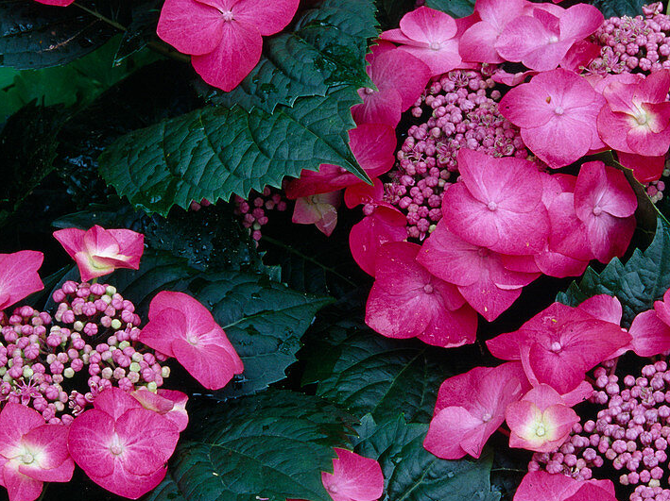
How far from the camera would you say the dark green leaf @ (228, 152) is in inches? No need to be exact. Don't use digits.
sixteen inches

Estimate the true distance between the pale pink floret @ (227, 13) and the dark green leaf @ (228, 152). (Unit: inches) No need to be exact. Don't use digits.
two inches

